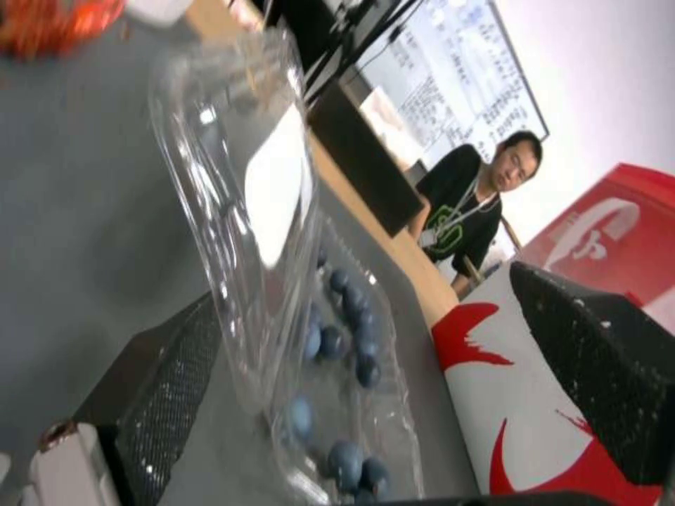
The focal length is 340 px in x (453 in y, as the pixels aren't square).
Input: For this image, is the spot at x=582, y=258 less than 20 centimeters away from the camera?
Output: No.
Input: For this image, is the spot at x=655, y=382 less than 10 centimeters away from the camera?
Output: Yes.
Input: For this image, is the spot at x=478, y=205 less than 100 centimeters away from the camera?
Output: No.
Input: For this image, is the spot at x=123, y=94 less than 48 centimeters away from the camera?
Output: Yes.
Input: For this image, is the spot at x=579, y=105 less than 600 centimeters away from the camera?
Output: Yes.
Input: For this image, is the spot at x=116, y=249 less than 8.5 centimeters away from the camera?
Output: No.
